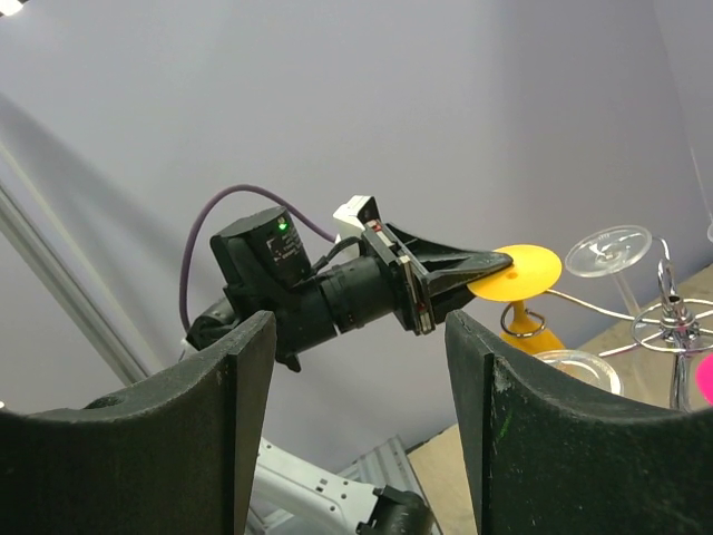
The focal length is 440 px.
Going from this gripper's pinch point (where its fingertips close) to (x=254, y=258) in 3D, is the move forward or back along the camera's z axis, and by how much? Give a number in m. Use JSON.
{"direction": "forward", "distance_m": 0.183}

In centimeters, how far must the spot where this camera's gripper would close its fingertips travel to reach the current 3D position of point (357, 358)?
64.5

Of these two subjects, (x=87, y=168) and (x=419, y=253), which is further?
(x=87, y=168)

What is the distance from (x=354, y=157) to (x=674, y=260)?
654mm

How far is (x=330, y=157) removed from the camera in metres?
0.705

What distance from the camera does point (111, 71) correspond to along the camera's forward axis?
2.097ft

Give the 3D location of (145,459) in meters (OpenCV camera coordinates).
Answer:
(-0.031, 0.026, 0.061)

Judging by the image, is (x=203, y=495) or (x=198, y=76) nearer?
(x=203, y=495)

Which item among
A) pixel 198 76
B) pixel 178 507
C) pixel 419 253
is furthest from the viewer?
pixel 198 76

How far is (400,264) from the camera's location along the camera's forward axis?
33.5 centimetres

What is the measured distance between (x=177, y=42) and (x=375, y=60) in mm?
299

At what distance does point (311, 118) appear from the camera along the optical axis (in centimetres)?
68.8

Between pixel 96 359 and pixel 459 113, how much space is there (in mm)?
727

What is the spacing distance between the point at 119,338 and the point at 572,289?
80.6 centimetres

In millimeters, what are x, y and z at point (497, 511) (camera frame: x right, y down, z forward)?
(29, 51, 93)

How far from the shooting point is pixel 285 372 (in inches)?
30.17

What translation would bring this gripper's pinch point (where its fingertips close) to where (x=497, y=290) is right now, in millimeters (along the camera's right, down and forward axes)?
(107, -3, 196)

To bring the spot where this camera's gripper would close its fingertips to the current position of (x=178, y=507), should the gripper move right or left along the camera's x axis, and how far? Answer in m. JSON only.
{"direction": "left", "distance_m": 0.031}

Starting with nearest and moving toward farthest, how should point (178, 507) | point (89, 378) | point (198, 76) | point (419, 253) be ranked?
point (178, 507) < point (419, 253) < point (198, 76) < point (89, 378)

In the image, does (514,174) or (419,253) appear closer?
(419,253)

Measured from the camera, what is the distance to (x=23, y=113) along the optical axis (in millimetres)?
632

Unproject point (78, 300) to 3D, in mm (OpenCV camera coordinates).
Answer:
(-451, 42, 684)

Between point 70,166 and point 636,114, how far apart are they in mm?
943

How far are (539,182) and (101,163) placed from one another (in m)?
0.718

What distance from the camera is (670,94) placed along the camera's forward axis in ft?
2.521

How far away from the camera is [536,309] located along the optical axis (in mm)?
816

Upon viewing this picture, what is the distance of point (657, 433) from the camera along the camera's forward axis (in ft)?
0.148
